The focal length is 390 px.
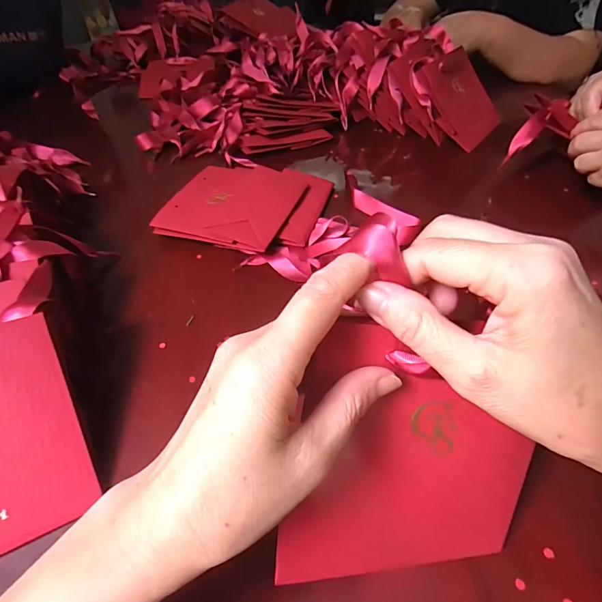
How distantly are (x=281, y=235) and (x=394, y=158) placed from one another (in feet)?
1.105

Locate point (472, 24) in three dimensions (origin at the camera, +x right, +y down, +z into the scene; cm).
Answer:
(31.9, -51.5, 72.2)

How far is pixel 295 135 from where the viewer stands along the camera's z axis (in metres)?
0.588

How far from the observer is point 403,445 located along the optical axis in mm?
192

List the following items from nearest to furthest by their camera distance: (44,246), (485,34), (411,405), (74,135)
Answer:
(411,405)
(44,246)
(485,34)
(74,135)

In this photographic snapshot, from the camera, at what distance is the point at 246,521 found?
0.135 meters

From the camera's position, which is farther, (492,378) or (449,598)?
(449,598)

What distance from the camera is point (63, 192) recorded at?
1.587 feet

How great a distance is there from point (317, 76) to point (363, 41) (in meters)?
0.087

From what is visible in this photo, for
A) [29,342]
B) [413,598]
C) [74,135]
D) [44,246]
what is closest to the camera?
[413,598]

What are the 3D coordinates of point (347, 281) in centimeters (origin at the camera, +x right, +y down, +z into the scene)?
(1.8, -0.8, 15.3)

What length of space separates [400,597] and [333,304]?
0.187 meters

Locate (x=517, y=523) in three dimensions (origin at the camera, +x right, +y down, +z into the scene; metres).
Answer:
(0.139, 0.142, 0.248)

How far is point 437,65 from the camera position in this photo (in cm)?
56.9

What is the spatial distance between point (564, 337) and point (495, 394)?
0.030m

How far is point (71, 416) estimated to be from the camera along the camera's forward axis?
10.37 inches

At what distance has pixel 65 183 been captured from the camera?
0.490m

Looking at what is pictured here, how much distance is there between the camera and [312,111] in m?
0.608

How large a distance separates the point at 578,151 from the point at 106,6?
99.6 centimetres

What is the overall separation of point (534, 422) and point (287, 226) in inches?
13.38

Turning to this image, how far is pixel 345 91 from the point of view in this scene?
622 millimetres

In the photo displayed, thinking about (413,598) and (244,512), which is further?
(413,598)

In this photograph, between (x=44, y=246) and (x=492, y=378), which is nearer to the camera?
(x=492, y=378)
